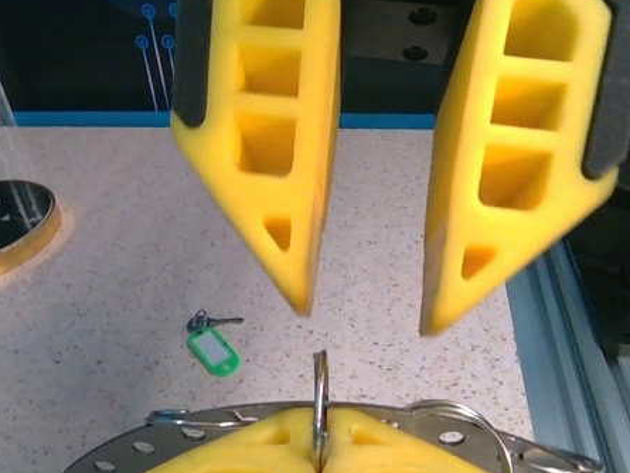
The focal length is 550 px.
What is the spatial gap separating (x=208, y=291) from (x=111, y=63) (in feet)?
1.506

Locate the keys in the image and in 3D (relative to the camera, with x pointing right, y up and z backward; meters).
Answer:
(211, 347), at (-0.073, -0.079, -0.391)

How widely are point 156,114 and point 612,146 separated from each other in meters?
0.758

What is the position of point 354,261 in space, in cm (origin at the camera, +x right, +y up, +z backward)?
(3.3, -2.1, -46.3)

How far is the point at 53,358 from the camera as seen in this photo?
39.2 cm

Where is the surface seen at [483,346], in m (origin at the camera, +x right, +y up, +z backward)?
(0.116, -0.075, -0.378)

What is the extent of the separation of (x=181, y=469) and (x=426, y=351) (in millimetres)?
325

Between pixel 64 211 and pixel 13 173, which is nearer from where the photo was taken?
pixel 64 211

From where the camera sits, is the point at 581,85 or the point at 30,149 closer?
the point at 581,85

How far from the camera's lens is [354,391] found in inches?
13.96

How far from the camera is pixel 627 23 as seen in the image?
0.274 ft

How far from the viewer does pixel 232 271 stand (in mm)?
462

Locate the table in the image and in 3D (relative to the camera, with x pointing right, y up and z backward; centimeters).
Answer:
(31, 370), at (-19.9, -9.4, -38.4)

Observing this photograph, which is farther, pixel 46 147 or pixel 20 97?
pixel 20 97

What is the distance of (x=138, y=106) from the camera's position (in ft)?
2.575

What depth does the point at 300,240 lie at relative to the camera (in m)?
0.090

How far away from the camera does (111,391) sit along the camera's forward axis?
14.36 inches

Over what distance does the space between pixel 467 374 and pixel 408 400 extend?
0.046m

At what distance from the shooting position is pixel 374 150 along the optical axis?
0.627m
